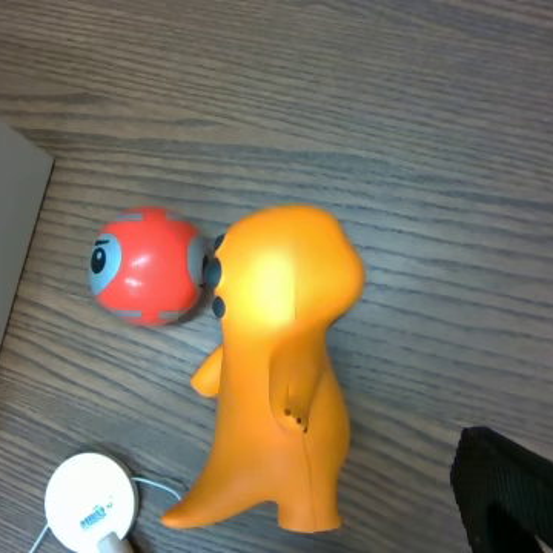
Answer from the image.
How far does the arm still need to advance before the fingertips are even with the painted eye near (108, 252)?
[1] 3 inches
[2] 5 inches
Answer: [2]
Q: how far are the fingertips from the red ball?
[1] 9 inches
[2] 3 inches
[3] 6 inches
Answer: [3]
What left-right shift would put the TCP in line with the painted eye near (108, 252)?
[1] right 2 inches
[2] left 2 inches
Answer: [2]
